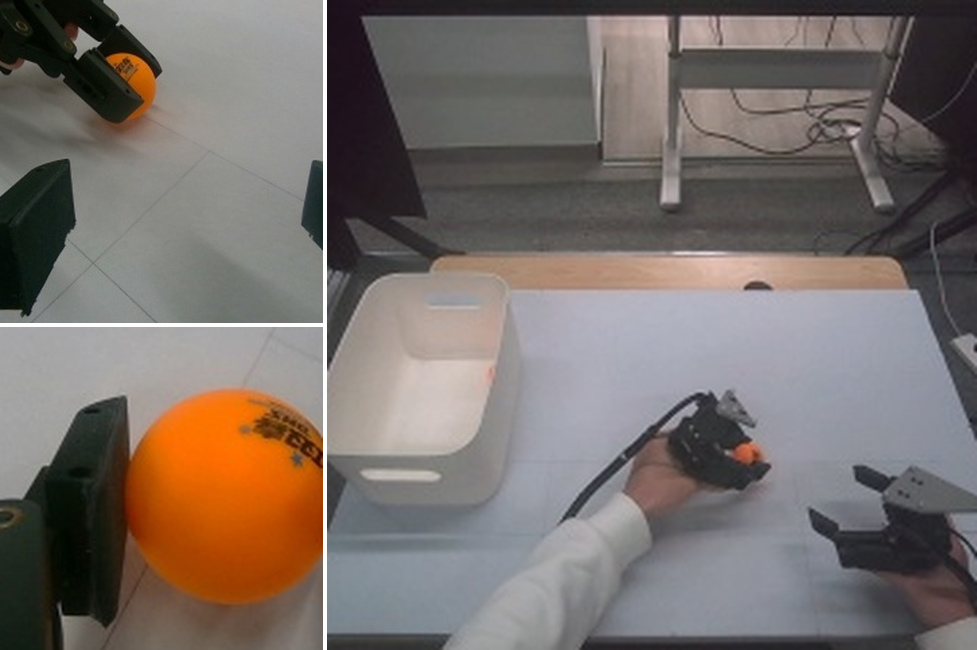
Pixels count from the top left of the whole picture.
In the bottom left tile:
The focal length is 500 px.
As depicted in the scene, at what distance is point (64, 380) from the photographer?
12.8 cm

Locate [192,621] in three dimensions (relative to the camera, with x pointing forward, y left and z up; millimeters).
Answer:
(108, -7, -29)

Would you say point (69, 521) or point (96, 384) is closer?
point (69, 521)

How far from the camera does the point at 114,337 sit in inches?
5.29

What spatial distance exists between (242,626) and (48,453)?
0.060m

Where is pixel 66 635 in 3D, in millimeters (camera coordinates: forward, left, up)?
(105, 20, -31)

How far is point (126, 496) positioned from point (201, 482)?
19 millimetres

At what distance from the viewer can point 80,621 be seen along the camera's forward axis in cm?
10.6

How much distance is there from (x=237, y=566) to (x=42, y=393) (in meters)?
0.071

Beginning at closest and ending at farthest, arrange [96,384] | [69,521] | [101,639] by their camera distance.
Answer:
[69,521], [101,639], [96,384]

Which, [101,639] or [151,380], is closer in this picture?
[101,639]

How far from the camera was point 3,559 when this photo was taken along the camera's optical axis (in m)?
0.068

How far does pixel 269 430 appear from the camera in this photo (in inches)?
3.32

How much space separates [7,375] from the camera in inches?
5.00

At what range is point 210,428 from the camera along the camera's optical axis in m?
0.085

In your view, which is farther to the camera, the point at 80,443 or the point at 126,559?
the point at 126,559

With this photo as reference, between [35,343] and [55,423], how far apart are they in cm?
2.4

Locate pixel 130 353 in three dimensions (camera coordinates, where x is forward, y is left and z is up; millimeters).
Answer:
(133, 8, 36)

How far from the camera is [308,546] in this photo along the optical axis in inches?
3.37

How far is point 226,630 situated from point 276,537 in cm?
3.5

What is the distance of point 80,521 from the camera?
0.080 meters

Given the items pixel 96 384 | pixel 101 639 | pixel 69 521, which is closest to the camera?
pixel 69 521
